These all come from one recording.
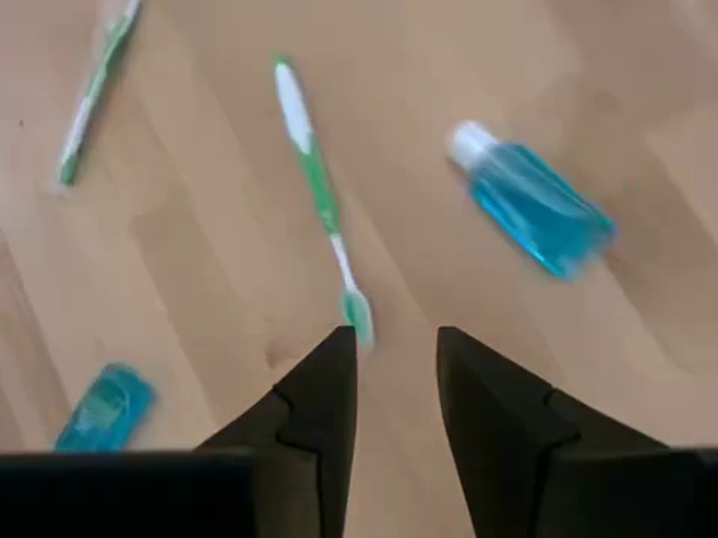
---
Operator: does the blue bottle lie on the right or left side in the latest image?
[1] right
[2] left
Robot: [1]
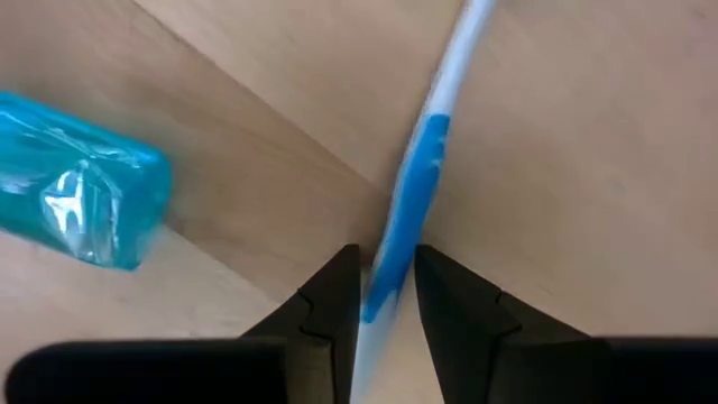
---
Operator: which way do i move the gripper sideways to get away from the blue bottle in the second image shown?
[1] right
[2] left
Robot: [1]
